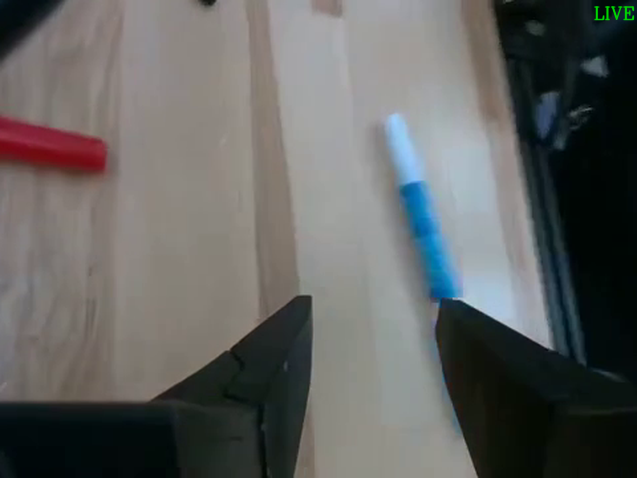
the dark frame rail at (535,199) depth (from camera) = 8.4 inches
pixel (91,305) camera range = 4.9 inches
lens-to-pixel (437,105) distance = 7.9 inches
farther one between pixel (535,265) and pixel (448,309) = pixel (535,265)
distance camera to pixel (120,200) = 5.3 inches
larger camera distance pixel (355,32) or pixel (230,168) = pixel (355,32)
